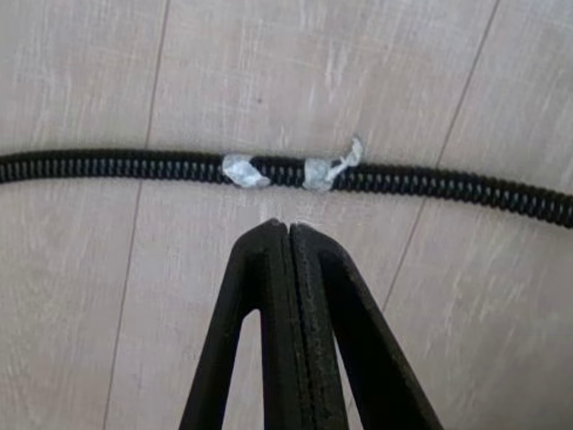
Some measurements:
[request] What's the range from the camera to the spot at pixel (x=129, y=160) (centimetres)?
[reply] The spot at pixel (x=129, y=160) sits about 56.3 centimetres away.
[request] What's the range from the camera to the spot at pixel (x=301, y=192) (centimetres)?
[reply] The spot at pixel (x=301, y=192) sits about 57.1 centimetres away.
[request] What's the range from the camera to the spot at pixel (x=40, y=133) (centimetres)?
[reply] The spot at pixel (x=40, y=133) sits about 58.0 centimetres away.
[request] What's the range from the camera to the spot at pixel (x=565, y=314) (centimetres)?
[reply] The spot at pixel (x=565, y=314) sits about 58.5 centimetres away.
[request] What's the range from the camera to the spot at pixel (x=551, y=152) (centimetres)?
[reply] The spot at pixel (x=551, y=152) sits about 54.0 centimetres away.
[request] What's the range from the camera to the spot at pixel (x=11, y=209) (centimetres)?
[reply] The spot at pixel (x=11, y=209) sits about 61.2 centimetres away.
